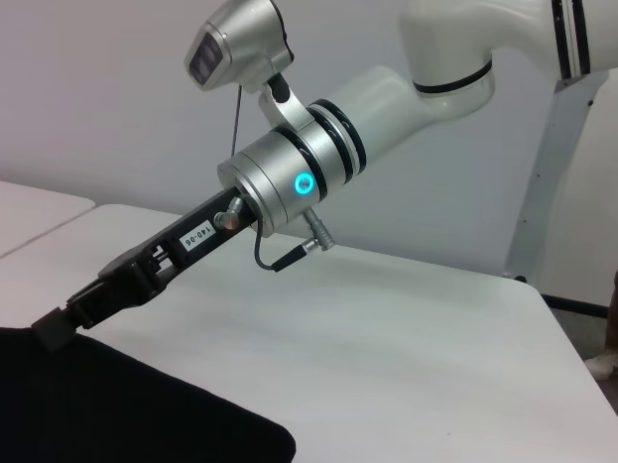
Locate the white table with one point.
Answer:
(410, 341)

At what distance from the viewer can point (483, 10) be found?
37.6 centimetres

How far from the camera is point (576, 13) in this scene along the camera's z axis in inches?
14.11

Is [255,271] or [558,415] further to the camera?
[255,271]

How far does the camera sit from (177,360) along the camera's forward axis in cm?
48.0

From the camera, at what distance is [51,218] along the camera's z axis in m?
0.736

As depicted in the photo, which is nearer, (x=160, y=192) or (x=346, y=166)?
(x=346, y=166)

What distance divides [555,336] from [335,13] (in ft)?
1.521

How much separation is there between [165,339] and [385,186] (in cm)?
40.6

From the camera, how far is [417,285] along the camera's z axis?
72.4 cm

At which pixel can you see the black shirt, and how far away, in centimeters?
(122, 411), 38.8 centimeters

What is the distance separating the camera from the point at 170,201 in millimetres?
857

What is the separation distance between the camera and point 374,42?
0.773 m

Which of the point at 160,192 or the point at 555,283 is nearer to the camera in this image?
the point at 160,192

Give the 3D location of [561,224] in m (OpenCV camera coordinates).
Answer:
(0.954, -0.026, 2.305)

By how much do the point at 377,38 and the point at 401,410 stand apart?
49.1 cm

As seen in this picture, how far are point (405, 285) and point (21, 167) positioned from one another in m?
0.560

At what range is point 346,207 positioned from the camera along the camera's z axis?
2.719 ft

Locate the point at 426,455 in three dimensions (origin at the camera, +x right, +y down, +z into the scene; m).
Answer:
(0.080, 0.154, 0.417)
